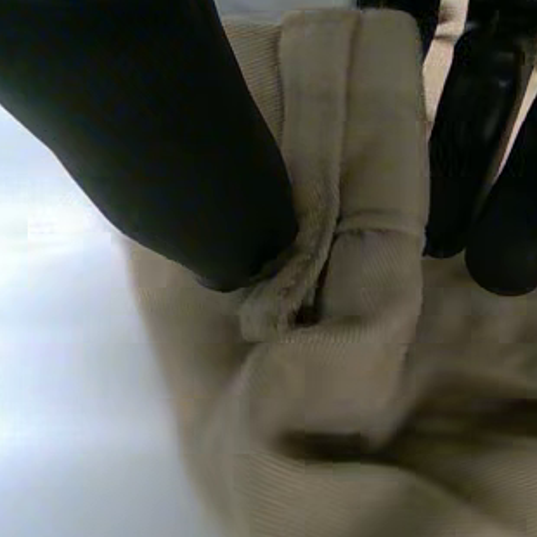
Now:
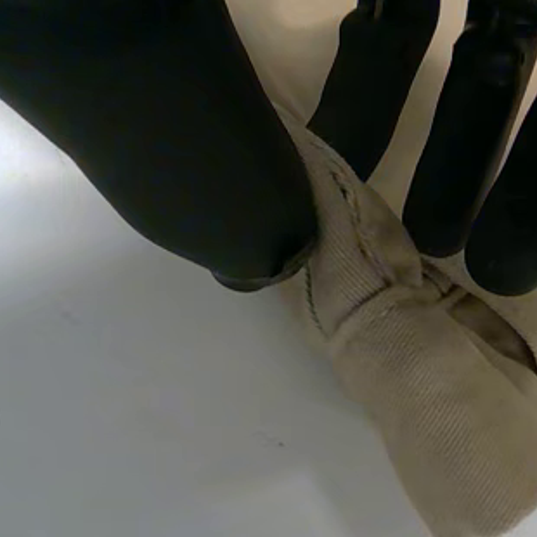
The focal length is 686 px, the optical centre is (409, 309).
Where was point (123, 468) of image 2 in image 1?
out of view
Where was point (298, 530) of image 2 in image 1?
out of view
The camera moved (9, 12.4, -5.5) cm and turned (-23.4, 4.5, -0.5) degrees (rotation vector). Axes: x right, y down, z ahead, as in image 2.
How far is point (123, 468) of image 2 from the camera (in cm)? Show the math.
Match in image 1: out of view, so can't triangulate
Depth by eye ≈ 13.1 cm
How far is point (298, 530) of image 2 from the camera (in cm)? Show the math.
Match in image 1: out of view, so can't triangulate
Depth by eye ≈ 14.1 cm
